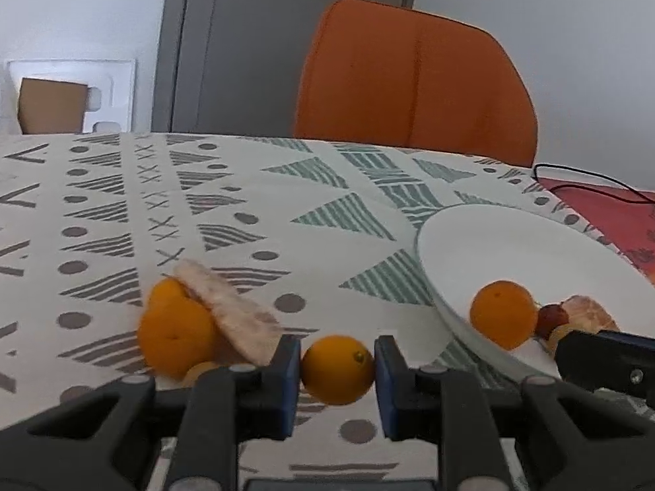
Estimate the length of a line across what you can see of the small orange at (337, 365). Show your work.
Real span ≈ 2.0 cm
Edges: (337, 335), (337, 404)
Apparent span = 404 - 335 = 69 px
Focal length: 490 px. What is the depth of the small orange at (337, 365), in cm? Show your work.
Distance from the camera = focal length * real span / apparent span = 490 * 2.0 / 69 = 14.2 cm
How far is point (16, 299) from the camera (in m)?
0.225
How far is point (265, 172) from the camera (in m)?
0.429
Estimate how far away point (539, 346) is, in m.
0.293
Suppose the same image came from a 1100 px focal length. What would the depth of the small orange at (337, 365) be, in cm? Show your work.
Distance from the camera = focal length * real span / apparent span = 1100 * 2.0 / 69 = 31.9 cm
